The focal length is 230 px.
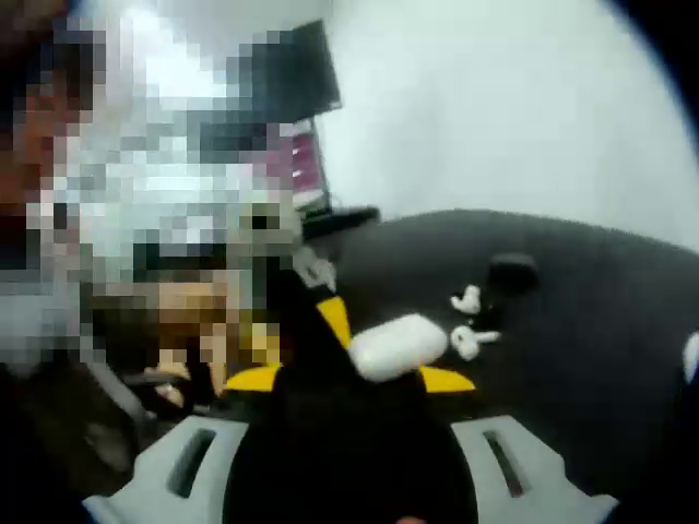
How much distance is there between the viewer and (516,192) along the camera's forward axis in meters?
0.497

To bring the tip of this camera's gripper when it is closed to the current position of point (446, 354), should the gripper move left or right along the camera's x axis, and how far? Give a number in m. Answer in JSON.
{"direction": "right", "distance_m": 0.051}

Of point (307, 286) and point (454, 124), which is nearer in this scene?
point (307, 286)

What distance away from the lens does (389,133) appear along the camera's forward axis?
2.981 feet

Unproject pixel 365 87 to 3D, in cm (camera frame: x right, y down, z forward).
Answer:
(7.5, -85.3, 87.8)

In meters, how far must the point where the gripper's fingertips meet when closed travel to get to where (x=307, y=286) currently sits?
0.088

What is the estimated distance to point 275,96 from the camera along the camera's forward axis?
0.562 m

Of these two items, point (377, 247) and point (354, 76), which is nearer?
point (377, 247)

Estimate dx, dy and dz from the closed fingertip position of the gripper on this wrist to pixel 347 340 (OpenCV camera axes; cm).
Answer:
(-1.3, -0.2, 2.8)

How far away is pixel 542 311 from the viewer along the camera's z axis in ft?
0.444

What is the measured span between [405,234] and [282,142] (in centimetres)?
53.8

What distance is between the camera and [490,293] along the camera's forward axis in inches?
7.37

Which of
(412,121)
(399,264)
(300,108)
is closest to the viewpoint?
(399,264)

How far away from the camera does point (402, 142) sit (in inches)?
33.97

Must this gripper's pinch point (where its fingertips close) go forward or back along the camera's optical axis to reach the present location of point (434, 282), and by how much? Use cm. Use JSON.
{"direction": "forward", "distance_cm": 11.4}

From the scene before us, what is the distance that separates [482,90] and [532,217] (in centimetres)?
38.8

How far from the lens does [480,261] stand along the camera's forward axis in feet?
0.878

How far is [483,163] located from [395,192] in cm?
52.4

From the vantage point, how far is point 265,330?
15.8 centimetres

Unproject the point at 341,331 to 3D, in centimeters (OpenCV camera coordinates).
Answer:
(-0.6, 4.8, 16.1)

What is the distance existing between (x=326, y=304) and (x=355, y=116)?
1218 millimetres

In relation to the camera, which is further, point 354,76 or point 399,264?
point 354,76

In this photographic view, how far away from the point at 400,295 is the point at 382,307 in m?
0.027

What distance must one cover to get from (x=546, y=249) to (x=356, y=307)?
0.287 m

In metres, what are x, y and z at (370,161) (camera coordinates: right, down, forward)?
(0.111, -0.549, 1.142)

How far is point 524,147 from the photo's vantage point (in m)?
0.409

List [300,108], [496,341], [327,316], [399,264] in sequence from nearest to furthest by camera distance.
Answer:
[496,341] → [327,316] → [399,264] → [300,108]
